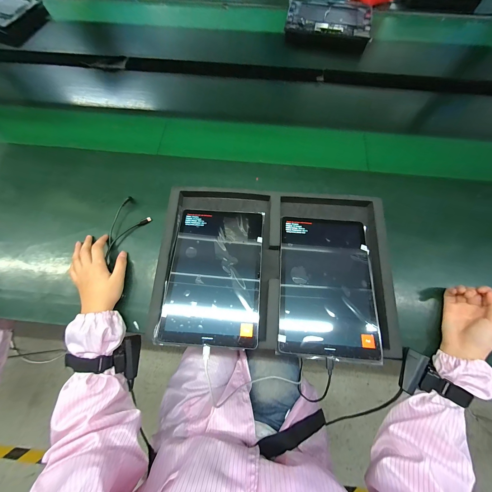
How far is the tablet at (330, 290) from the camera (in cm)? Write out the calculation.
Edges: (330, 219), (330, 357)
Physical span ≈ 25.5 cm
Apparent span = 357 − 219 = 138 px
Focal length ≈ 220 px
Distance = focal length × physical span ÷ apparent span = 220 × 25.5 ÷ 138 = 40.7 cm
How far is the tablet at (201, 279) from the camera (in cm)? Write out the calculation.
Edges: (209, 210), (209, 345)
Physical span ≈ 25.2 cm
Apparent span = 345 − 210 = 135 px
Distance = focal length × physical span ÷ apparent span = 220 × 25.2 ÷ 135 = 41.1 cm
